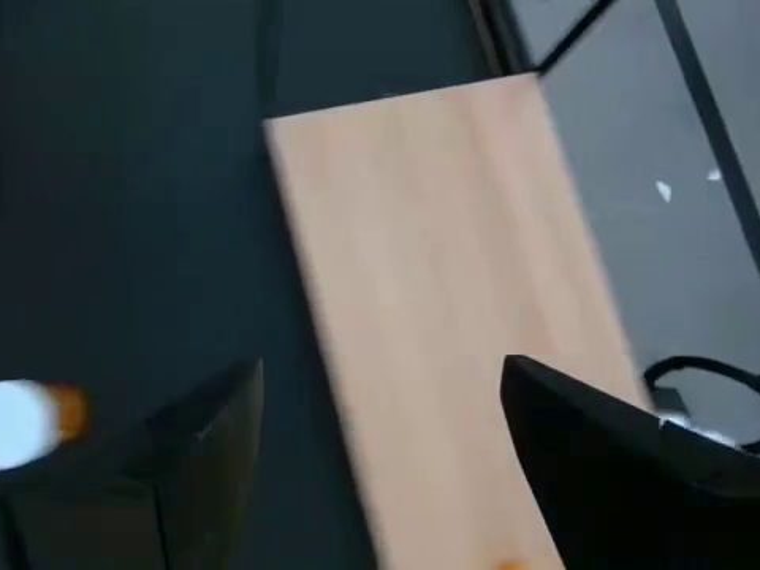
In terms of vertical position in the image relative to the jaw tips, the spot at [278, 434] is further down.
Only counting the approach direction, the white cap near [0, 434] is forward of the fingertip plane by 12 cm.
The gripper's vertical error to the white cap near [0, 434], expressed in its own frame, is 11 cm down.
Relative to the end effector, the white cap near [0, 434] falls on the left.
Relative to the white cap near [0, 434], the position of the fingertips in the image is higher.
